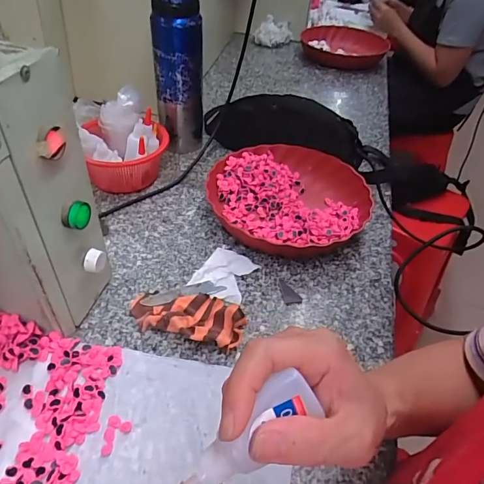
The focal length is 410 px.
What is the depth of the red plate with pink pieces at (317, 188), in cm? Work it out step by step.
Edge pixels: (205, 186), (370, 215)
Actual span: about 25.9 cm
Span in the image = sqrt((370 - 205)^2 + (215 - 186)^2) = 168 px
Depth = focal length * actual span / span in the image = 410 * 25.9 / 168 = 63.2 cm
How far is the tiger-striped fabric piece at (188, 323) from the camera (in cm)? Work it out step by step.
Edge pixels: (133, 301), (243, 330)
Actual span: about 13.5 cm
Span in the image = sqrt((243 - 133)^2 + (330 - 301)^2) = 114 px
Depth = focal length * actual span / span in the image = 410 * 13.5 / 114 = 48.6 cm
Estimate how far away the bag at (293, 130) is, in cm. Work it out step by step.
Edge pixels: (205, 114), (358, 137)
Actual span: about 28.1 cm
Span in the image = sqrt((358 - 205)^2 + (137 - 114)^2) = 155 px
Depth = focal length * actual span / span in the image = 410 * 28.1 / 155 = 74.3 cm
